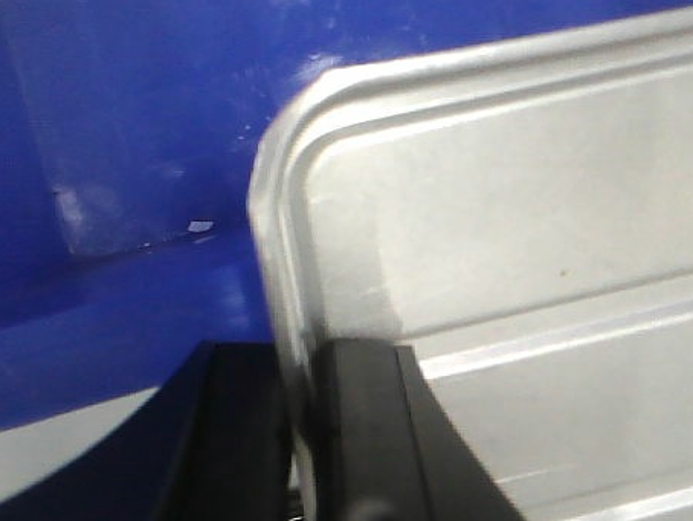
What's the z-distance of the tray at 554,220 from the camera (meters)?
About 0.13 meters.

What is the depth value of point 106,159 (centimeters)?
29 centimeters from the camera.

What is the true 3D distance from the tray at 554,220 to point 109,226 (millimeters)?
The distance is about 209 millimeters.

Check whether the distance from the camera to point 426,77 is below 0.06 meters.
no

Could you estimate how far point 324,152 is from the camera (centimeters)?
The depth is 12 centimeters.

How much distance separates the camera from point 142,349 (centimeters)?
About 14 centimeters from the camera.

